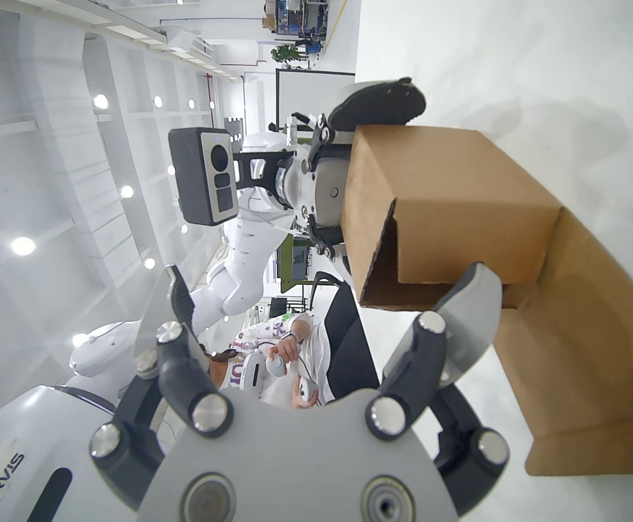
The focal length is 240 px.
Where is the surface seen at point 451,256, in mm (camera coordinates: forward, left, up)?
(100, -62, -3)

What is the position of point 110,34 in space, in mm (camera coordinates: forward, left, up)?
(3536, 3322, 3609)

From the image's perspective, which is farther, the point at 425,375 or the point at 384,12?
the point at 384,12

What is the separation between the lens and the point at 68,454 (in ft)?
0.822

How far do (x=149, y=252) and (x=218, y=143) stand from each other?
233.94 inches

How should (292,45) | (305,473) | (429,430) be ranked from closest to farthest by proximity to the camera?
(305,473) → (429,430) → (292,45)

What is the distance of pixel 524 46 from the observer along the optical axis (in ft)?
0.338

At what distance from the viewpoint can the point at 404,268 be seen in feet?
0.338

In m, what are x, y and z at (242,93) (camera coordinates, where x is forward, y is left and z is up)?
(6.403, 1.839, 4.332)

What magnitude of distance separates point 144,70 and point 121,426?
21.488 ft

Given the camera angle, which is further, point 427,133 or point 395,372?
point 427,133

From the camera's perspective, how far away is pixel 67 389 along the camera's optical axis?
13.54 inches

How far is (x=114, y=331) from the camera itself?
1.436ft

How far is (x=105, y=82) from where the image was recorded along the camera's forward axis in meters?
3.866

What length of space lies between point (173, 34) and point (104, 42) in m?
1.364

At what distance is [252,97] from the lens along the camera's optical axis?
624.1 cm

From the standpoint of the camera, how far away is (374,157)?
109 mm

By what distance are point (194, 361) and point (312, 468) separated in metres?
0.045

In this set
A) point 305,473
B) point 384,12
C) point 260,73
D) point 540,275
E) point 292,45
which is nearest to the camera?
point 305,473

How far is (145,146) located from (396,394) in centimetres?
620.6

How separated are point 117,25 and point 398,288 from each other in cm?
574.8

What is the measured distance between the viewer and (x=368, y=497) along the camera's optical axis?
0.044m

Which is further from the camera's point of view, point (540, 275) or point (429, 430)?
point (429, 430)
